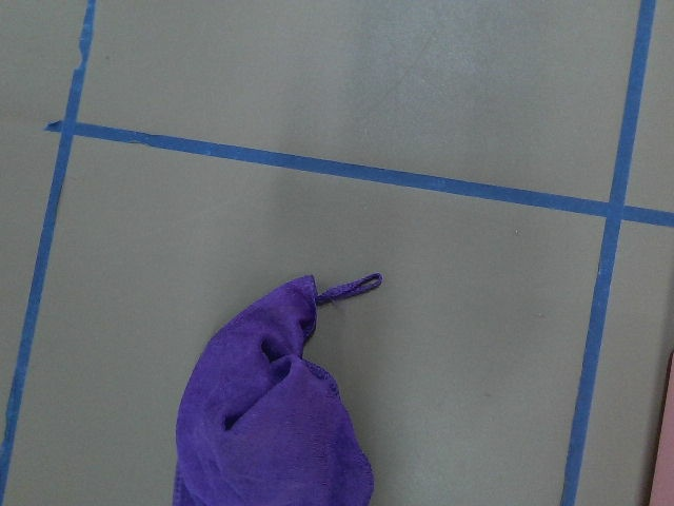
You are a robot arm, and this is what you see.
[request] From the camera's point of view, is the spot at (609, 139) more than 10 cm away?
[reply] yes
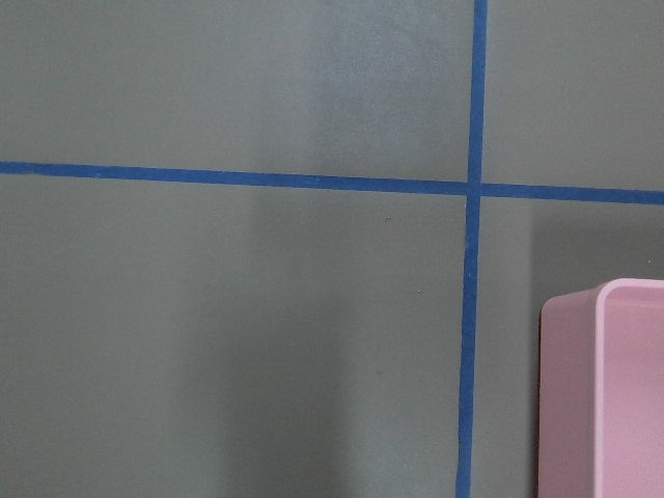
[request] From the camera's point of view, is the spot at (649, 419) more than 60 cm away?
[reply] no
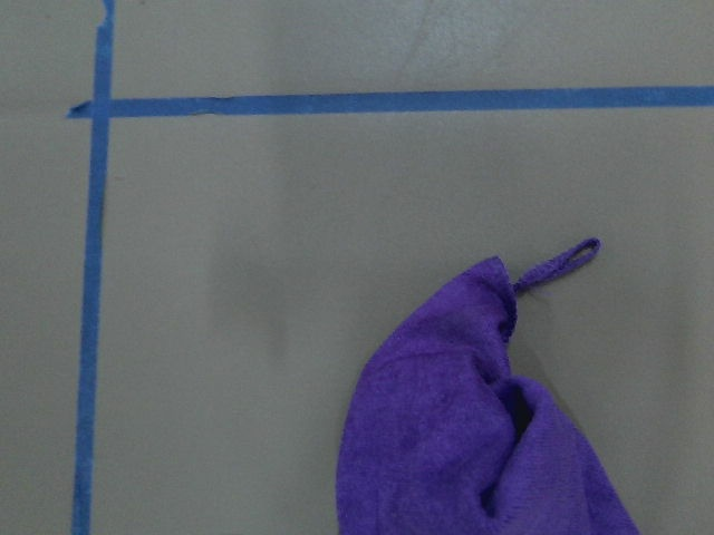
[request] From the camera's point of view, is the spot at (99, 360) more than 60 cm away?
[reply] no
